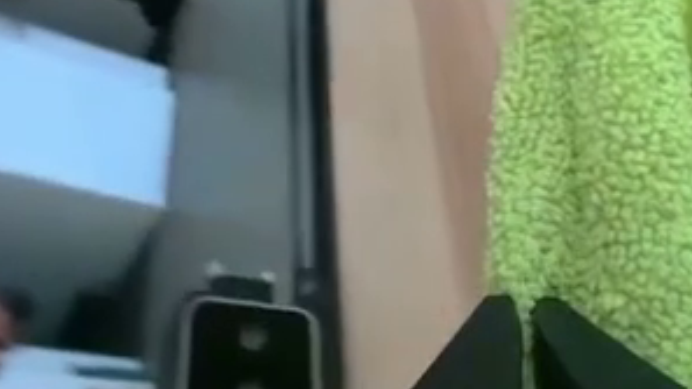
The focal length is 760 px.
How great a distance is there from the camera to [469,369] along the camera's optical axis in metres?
0.079

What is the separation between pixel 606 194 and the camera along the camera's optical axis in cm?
10.0

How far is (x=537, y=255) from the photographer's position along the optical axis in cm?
10.2

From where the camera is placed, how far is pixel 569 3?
11.5cm

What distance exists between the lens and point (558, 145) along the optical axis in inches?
4.23

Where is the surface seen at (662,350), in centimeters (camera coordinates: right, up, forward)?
(4.0, -2.0, 9.1)

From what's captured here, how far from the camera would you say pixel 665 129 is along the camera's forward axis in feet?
0.334

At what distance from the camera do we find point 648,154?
0.101m

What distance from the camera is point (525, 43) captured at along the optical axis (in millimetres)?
117

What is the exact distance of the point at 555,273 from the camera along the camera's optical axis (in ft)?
0.330
